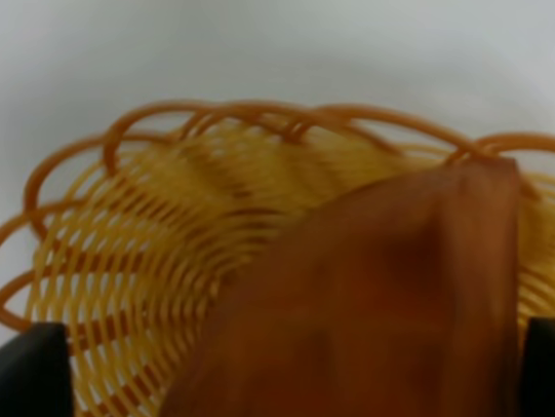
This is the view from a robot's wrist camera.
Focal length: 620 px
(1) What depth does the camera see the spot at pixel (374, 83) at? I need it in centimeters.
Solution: It's roughly 17.7 cm from the lens.
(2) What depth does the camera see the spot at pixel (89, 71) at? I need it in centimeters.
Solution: It's roughly 19.5 cm from the lens.
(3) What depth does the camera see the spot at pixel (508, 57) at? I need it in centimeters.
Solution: It's roughly 16.7 cm from the lens.
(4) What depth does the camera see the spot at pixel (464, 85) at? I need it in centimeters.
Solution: It's roughly 17.1 cm from the lens.
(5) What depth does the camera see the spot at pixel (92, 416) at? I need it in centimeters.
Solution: It's roughly 18.3 cm from the lens.
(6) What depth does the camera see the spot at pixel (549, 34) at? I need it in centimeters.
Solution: It's roughly 16.3 cm from the lens.
